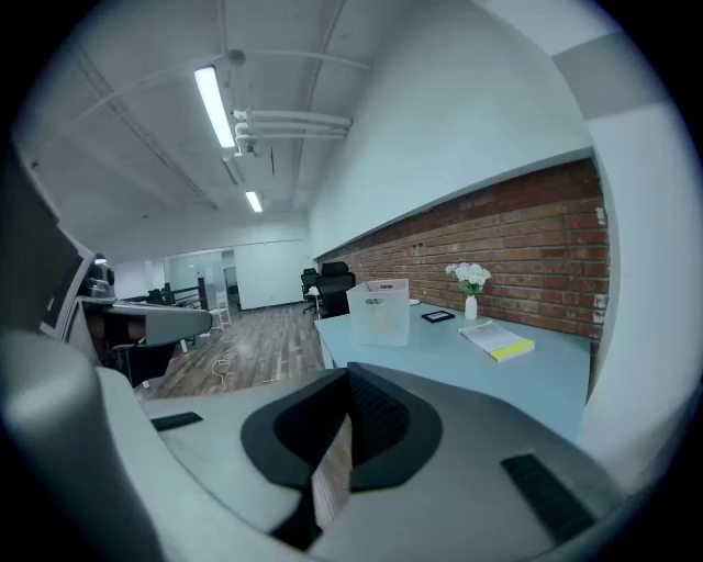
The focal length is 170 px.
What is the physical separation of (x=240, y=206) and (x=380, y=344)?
561.4 centimetres

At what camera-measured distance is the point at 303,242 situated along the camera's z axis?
15.894 ft

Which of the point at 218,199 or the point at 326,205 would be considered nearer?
the point at 326,205

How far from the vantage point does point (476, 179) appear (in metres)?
0.56

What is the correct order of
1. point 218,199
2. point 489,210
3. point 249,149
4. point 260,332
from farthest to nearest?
point 218,199
point 260,332
point 249,149
point 489,210

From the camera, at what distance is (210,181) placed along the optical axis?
2556 millimetres

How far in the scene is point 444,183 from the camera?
728mm

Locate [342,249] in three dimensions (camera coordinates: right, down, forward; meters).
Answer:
(-0.140, -0.493, 2.773)

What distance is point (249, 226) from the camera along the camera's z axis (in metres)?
4.40

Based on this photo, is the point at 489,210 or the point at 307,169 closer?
the point at 489,210

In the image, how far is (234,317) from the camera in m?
3.93

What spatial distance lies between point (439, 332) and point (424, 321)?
0.518 ft

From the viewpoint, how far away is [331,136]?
167.0 cm

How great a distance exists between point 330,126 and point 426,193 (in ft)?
5.31

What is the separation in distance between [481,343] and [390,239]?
1160 mm

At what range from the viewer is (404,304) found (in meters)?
0.60

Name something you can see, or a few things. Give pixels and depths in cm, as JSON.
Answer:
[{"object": "basket", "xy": [381, 313], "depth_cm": 62.0}]

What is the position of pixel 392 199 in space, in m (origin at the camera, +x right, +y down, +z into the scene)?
(0.319, -0.602, 1.161)
